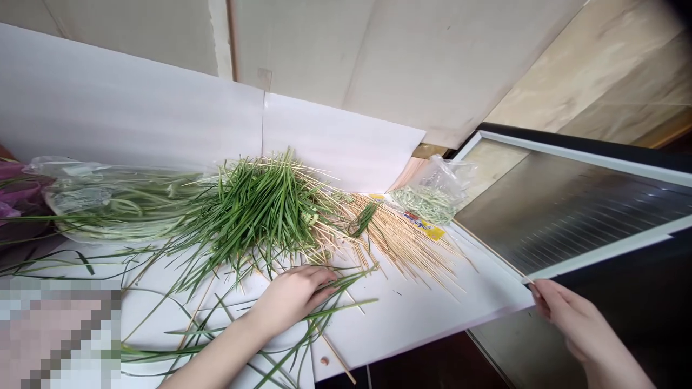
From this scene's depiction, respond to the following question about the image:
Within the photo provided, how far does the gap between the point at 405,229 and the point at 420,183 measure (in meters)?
0.232

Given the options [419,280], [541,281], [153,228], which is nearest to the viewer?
[541,281]

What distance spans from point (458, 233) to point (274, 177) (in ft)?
2.209

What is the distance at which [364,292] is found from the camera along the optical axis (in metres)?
0.349

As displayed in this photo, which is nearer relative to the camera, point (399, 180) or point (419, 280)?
point (419, 280)

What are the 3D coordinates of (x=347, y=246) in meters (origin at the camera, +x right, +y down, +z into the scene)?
(0.022, 0.170, 0.446)

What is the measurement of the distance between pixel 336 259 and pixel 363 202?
1.034 feet

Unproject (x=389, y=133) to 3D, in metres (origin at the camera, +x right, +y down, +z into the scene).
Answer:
(0.167, -0.279, 0.566)

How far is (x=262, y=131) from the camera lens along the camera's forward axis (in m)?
0.475

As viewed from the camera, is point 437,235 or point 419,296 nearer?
point 419,296

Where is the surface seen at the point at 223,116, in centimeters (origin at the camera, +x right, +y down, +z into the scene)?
(-28.0, -26.1, 41.6)

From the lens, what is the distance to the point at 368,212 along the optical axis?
1.947 ft

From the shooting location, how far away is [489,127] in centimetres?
57.8

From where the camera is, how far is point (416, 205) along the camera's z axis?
0.654 metres

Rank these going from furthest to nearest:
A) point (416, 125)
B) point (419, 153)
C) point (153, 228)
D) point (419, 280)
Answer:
point (419, 153) → point (416, 125) → point (419, 280) → point (153, 228)

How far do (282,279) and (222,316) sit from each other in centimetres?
11.7

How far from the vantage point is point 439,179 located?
0.588m

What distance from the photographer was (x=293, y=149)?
526mm

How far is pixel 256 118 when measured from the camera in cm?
45.1

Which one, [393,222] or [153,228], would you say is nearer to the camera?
[153,228]

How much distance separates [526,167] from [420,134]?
350 millimetres

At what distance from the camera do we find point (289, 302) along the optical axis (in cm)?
22.5

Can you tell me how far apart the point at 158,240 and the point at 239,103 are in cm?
43.5
